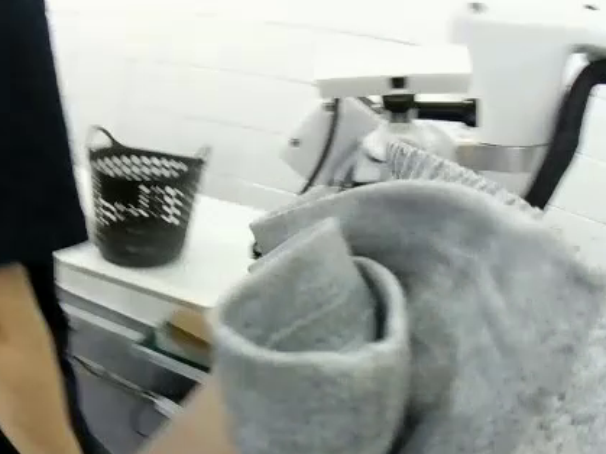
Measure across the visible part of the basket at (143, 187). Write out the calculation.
Actual size ≈ 19.1 cm
Edge pixels: (93, 193), (191, 212)
Size in pixels = sqrt((191 - 93)^2 + (212 - 193)^2) = 100 px
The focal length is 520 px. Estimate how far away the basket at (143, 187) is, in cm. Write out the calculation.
Depth = focal length * actual size / size in pixels = 520 * 19.1 / 100 = 99.3 cm
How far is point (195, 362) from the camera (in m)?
1.822
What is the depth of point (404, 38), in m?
1.588
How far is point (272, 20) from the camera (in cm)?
170.6
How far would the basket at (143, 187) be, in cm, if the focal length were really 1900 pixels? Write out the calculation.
Depth = focal length * actual size / size in pixels = 1900 * 19.1 / 100 = 362.9 cm
